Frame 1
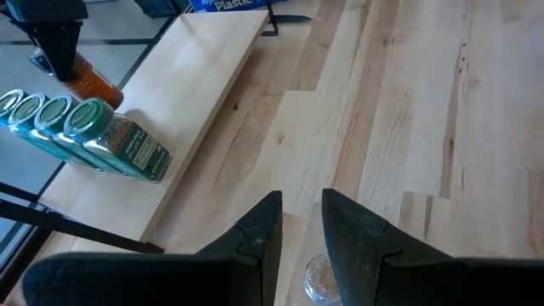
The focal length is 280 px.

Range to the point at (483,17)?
Roughly 375 mm.
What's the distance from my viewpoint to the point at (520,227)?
243 mm, roughly.
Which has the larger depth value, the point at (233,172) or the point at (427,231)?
The point at (233,172) is further away.
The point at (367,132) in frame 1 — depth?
336 mm, roughly.
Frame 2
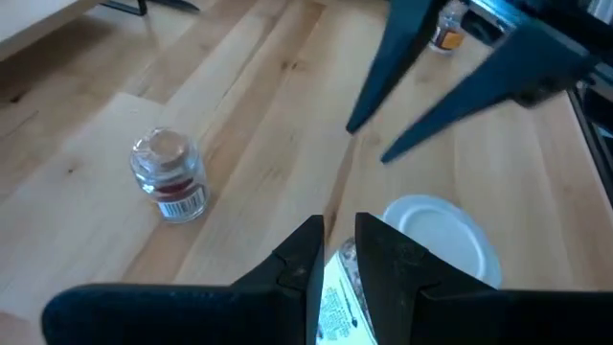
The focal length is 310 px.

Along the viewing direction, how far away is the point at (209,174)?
240 mm from the camera.
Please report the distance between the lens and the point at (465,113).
Maybe 131 mm.
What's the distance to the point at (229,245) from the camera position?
Looks like 208 mm.
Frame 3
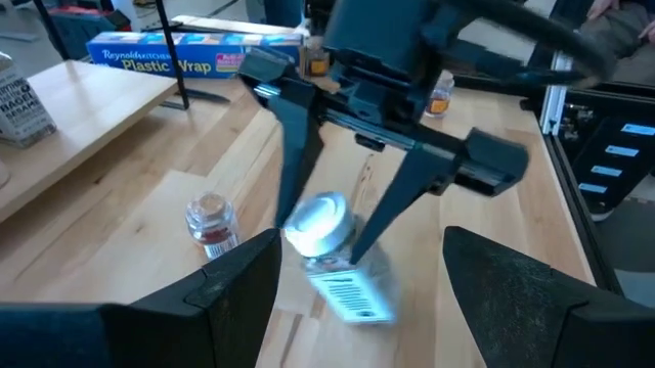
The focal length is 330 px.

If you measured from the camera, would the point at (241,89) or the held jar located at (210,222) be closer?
Going with the held jar located at (210,222).
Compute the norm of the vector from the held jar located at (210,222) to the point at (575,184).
Straight line: 412 mm.
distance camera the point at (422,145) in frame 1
Roughly 307 mm from the viewpoint.
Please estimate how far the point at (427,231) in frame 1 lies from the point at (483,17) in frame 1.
Close to 320 mm.
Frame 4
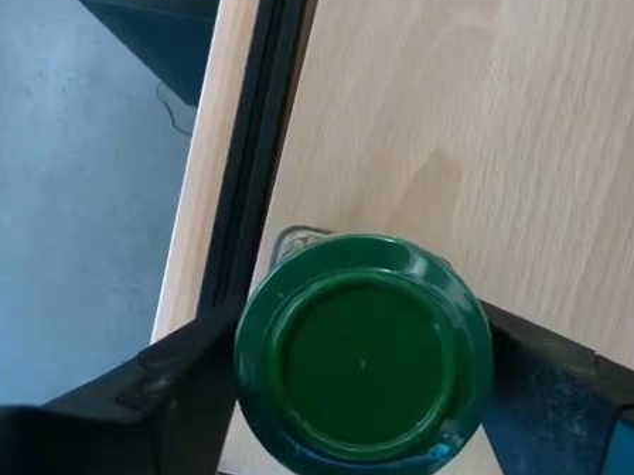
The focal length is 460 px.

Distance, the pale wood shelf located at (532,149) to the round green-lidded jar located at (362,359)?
Around 141 mm, point to point.
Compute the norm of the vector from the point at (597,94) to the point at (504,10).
~49 mm
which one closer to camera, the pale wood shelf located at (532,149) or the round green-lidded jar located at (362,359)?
It looks like the round green-lidded jar is nearer.
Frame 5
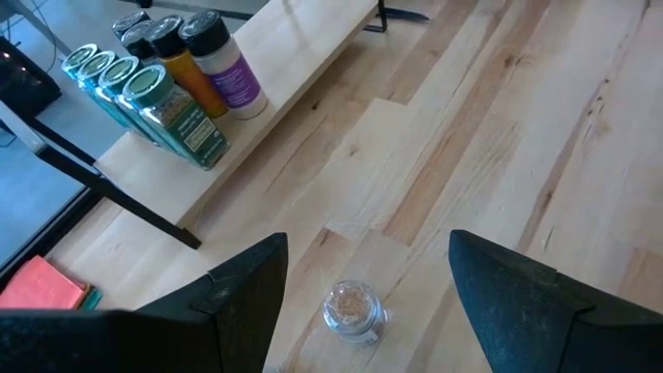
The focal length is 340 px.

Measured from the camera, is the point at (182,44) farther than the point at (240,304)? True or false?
true
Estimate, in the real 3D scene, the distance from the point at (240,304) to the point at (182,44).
It's about 351 mm.
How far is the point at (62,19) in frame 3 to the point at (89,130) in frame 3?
The distance is about 2386 mm.
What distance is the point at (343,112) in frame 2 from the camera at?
Around 302 mm.
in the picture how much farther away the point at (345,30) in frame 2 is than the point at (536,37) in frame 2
289 mm.
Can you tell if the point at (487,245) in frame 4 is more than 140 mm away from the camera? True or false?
true
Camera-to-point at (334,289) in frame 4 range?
Its depth is about 73 mm.
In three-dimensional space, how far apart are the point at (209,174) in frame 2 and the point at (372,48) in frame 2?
~261 mm
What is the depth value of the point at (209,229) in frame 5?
Estimated at 382 mm.
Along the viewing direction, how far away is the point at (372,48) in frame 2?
I'd say 381 mm.
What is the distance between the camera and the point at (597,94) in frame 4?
Roughly 178 mm from the viewpoint.
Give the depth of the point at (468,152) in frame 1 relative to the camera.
It's about 289 mm away.
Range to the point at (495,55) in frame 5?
I'd estimate 408 mm.
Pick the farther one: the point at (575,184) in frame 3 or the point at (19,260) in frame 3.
That's the point at (575,184) in frame 3.
